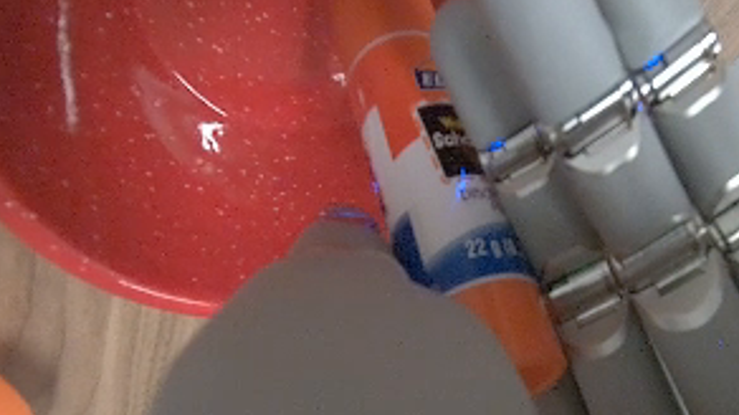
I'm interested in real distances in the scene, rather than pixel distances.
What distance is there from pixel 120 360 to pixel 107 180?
15.1 centimetres

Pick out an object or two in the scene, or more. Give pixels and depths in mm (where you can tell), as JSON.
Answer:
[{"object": "red bowl", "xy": [79, 94], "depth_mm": 170}, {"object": "glue stick", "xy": [436, 170]}]

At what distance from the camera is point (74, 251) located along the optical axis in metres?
0.163

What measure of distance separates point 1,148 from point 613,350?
0.130 metres

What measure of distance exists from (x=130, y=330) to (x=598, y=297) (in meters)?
0.249

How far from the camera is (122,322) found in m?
0.280

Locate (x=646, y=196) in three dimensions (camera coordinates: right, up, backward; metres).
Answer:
(0.041, 0.002, -0.077)

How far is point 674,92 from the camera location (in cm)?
7.9

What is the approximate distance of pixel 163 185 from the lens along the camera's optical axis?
194mm

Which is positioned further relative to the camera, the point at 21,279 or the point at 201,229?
the point at 21,279

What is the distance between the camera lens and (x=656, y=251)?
3.02 inches

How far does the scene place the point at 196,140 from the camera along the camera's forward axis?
0.202m

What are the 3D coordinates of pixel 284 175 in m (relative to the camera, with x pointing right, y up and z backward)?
(-0.028, 0.009, -0.218)

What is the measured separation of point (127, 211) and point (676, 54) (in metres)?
0.153

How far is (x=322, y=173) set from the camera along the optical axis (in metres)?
0.221

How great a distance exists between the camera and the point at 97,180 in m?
0.174
